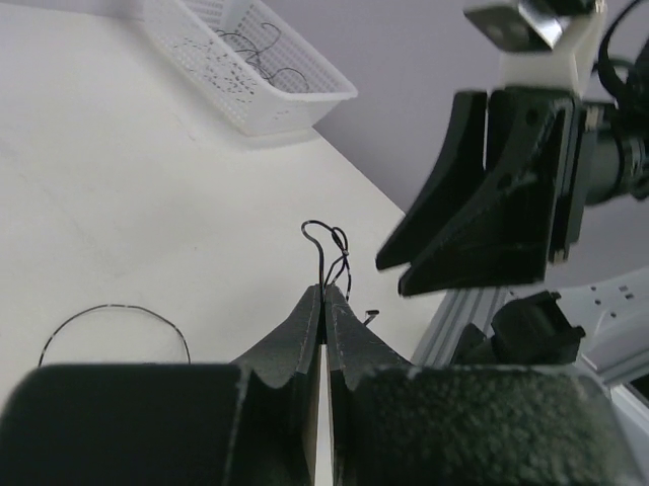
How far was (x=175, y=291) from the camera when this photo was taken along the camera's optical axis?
37.3cm

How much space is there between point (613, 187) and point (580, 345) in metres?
0.262

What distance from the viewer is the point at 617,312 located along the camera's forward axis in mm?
408

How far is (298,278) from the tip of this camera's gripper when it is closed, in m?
0.328

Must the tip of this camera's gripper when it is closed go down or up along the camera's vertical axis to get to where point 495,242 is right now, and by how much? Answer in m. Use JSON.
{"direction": "up", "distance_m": 0.021}

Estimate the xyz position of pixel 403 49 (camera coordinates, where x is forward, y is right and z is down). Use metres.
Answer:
(0.715, 0.138, -0.363)

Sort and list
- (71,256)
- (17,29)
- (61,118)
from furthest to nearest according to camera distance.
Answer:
1. (17,29)
2. (61,118)
3. (71,256)

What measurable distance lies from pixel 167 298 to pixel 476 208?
0.281 m

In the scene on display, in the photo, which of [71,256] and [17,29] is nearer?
[71,256]

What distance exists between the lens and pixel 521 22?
0.638 ft

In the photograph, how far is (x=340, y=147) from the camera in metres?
0.843

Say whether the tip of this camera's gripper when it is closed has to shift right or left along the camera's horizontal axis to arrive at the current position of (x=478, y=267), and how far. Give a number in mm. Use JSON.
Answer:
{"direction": "right", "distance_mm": 85}

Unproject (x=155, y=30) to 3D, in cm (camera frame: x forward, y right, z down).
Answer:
(64.5, -28.0, -35.8)

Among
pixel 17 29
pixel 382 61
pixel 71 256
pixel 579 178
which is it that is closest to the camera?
pixel 579 178

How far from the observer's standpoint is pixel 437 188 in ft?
0.789

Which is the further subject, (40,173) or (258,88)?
(258,88)

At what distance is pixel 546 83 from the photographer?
0.210 metres

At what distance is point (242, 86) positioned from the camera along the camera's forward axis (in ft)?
1.867

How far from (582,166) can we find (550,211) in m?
0.026

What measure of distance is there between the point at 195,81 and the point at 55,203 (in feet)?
1.188

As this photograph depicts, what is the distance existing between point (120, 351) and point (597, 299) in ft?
1.527

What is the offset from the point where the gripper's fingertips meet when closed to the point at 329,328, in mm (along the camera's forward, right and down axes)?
(-47, 2, 3)

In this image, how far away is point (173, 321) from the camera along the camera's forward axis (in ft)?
1.155

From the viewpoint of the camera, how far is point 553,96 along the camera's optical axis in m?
0.195

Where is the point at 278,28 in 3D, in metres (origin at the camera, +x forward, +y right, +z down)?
(0.780, -0.095, -0.436)

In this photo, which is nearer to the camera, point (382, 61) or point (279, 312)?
point (279, 312)
